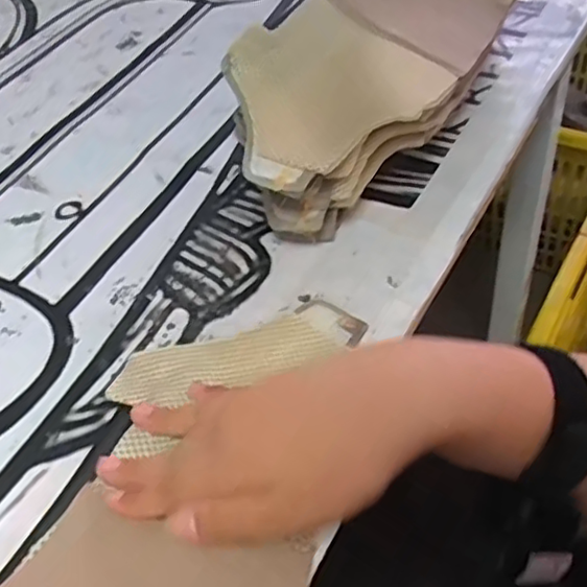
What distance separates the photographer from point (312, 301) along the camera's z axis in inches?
16.34

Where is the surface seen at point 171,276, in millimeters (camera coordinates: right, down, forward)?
(-80, -12, 445)

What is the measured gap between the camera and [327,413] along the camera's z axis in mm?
285

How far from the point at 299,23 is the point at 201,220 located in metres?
0.151

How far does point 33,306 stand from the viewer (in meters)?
0.443

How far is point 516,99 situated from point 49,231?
1.210ft

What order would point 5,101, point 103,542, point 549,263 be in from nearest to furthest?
point 103,542, point 5,101, point 549,263

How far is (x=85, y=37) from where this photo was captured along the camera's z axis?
0.675 metres

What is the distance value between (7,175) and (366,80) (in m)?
0.306

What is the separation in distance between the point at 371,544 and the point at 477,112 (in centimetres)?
31.8

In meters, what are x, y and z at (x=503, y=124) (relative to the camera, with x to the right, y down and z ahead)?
(0.157, -0.126, 0.499)

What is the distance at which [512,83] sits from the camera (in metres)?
0.528

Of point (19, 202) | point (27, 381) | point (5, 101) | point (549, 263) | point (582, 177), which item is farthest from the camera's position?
point (549, 263)

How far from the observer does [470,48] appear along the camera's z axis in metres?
0.451

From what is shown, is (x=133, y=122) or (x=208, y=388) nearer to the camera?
(x=208, y=388)

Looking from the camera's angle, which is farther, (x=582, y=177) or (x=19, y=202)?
(x=582, y=177)

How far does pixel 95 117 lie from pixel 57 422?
0.306 metres

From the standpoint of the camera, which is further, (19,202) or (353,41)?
(19,202)

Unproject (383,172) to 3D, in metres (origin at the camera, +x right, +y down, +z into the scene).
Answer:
(0.065, -0.087, 0.482)

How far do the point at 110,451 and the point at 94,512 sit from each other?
3.1 centimetres

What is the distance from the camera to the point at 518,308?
924 millimetres

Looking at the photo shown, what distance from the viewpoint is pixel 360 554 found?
43.6cm

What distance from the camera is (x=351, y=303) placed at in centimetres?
41.1
